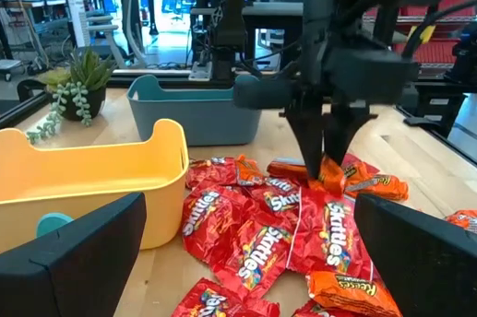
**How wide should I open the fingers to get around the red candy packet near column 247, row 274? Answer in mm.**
51 mm

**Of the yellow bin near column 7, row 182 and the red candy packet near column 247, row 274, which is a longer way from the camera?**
the yellow bin

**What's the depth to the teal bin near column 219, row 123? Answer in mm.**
434 mm

